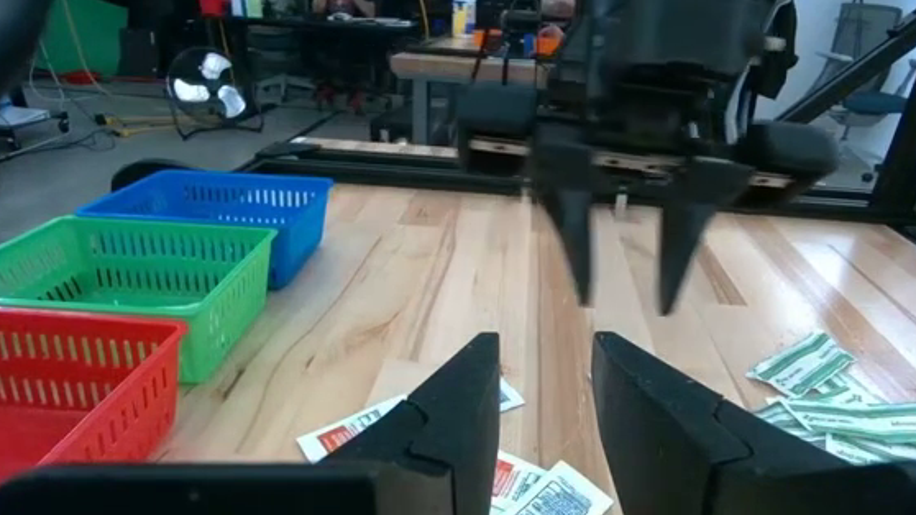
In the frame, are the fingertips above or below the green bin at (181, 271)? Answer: below
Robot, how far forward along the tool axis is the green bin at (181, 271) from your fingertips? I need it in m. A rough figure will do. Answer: 0.25
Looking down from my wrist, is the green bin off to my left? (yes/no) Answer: yes
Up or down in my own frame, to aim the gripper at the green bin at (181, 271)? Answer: down
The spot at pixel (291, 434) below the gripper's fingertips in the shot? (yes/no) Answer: yes
